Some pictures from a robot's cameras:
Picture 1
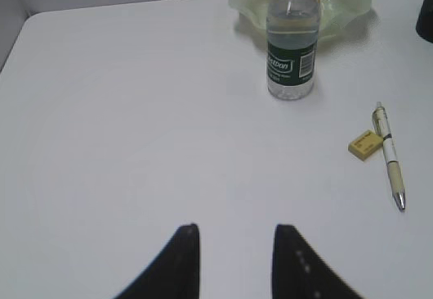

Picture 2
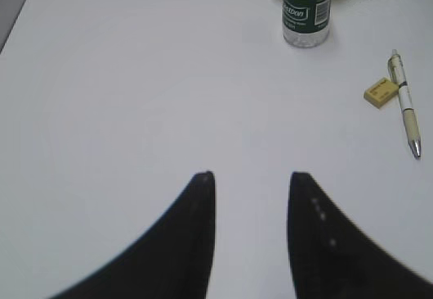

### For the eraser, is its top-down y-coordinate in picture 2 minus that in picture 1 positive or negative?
negative

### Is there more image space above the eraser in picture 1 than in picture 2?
yes

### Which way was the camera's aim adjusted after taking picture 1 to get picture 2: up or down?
down

